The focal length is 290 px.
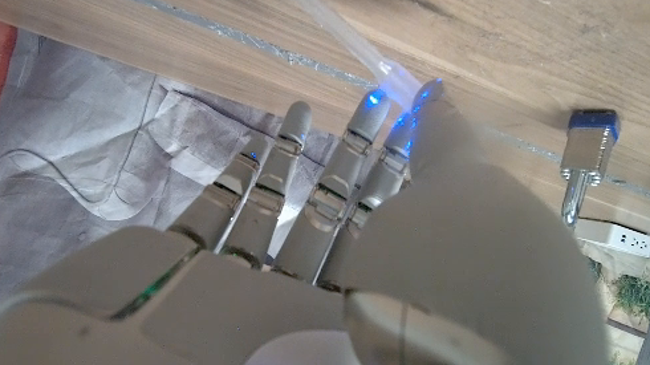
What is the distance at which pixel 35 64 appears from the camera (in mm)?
421

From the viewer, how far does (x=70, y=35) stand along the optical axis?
37.3 centimetres

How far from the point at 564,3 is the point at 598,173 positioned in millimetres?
139

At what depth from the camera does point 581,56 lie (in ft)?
0.56

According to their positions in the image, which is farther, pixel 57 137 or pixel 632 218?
pixel 632 218

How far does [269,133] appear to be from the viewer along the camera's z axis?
0.52 metres

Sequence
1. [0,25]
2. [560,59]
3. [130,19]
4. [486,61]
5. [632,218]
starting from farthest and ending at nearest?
[632,218] > [0,25] > [130,19] > [486,61] > [560,59]

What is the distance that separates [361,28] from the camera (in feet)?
0.64

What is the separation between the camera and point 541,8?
0.14 metres

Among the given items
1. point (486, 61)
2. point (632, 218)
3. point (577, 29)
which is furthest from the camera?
point (632, 218)

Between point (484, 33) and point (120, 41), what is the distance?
38.4 centimetres

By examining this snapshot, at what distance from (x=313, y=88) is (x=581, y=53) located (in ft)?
0.72

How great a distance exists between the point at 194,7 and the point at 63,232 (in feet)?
1.36

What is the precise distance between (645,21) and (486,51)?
0.06 m

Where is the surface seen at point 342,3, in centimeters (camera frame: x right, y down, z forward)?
(1.0, -9.4, 17.5)

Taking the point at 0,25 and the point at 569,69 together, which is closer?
the point at 569,69

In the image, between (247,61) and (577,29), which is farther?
(247,61)

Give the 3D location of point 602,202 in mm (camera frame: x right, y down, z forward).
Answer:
(446, 31, 500)

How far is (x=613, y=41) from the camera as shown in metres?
0.15

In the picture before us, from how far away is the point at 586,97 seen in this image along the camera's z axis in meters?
0.21

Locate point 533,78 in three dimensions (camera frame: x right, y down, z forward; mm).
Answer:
(133, -61, 201)

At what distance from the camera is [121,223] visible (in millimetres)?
447

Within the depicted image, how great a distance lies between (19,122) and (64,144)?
0.06m
